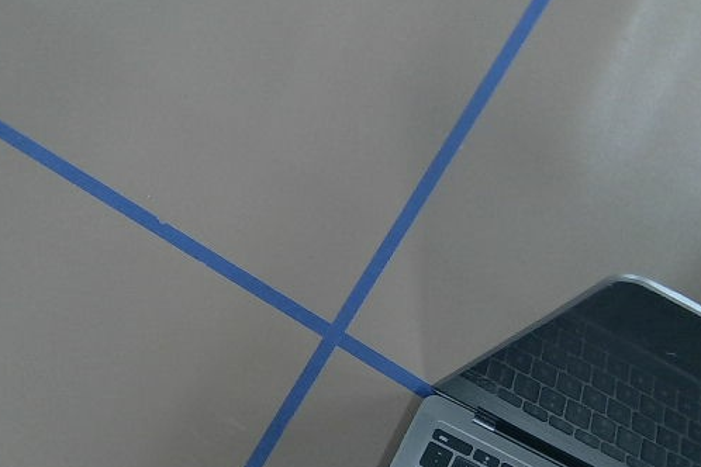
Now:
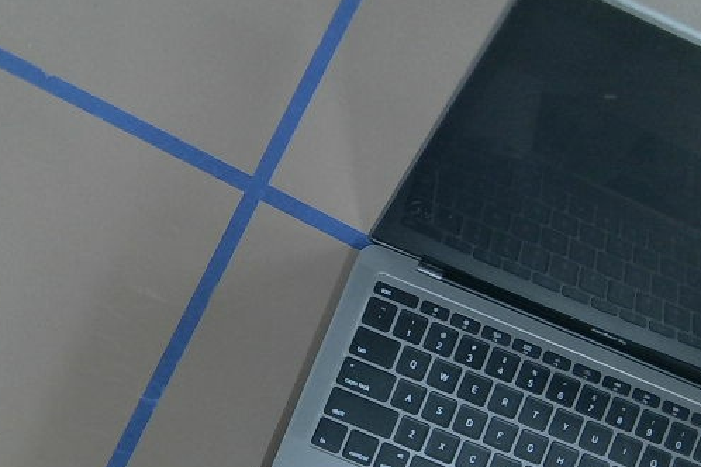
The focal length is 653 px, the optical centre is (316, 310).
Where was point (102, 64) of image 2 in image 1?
[209, 216]
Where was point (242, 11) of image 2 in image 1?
[335, 181]
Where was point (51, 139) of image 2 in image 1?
[158, 278]
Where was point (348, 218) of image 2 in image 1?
[413, 367]
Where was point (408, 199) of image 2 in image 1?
[477, 373]
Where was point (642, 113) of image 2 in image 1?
[696, 365]
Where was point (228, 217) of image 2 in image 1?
[307, 358]
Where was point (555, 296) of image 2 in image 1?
[596, 457]
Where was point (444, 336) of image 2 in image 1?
out of view
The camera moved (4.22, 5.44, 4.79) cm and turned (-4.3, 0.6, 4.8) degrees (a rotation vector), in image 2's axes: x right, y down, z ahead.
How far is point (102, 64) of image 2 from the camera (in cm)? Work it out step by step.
Same point in image 1: (209, 216)
Lens distortion: small
With the camera's turn undone = (209, 216) rotated by (4.3, -0.6, -4.8) degrees = (191, 175)
Shift in y = 175 - 64 = 111 px
Pixels from centre = 175 - 310 = -135 px
Depth = (focal length × move down - pixels from centre × move ahead) / shift = (653 × 5.44 - (-135) × 4.79) / 111 = (3552.32 - (-646.65)) / 111 = 4198.97 / 111 = 37.8 cm
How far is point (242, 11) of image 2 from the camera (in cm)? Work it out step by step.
Same point in image 1: (335, 181)
Lens distortion: small
With the camera's turn undone = (335, 181) rotated by (4.3, -0.6, -4.8) degrees = (315, 128)
Shift in y = 128 - 11 = 117 px
Pixels from centre = 128 - 310 = -182 px
Depth = (focal length × move down - pixels from centre × move ahead) / shift = (653 × 5.44 - (-182) × 4.79) / 117 = (3552.32 - (-871.78)) / 117 = 4424.1 / 117 = 37.8 cm
